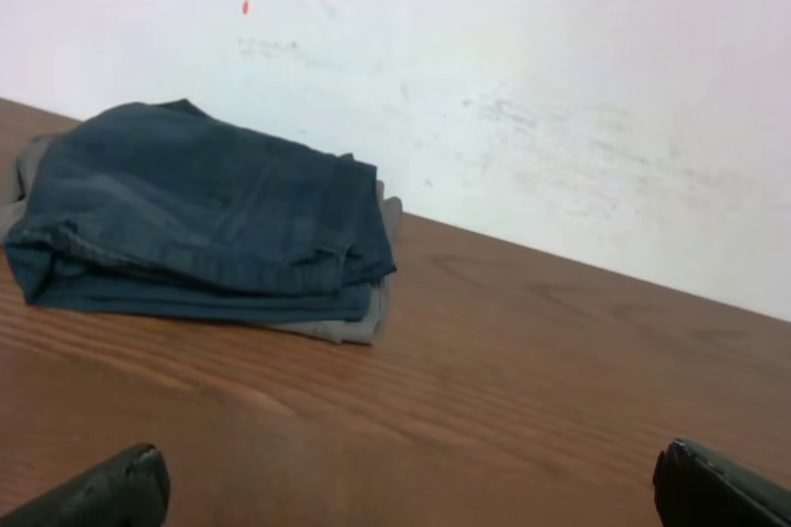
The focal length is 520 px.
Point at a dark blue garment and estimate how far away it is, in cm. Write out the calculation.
Location: (196, 219)
Edges: (28, 199), (380, 221)
Span in the image = sqrt((380 - 28)^2 + (221 - 199)^2) = 353 px
Actual span: about 25.6 cm
Distance from the camera = focal length * actual span / span in the image = 520 * 25.6 / 353 = 37.7 cm
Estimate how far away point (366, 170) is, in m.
0.502
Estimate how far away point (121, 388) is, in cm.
29.3
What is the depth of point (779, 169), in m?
0.568
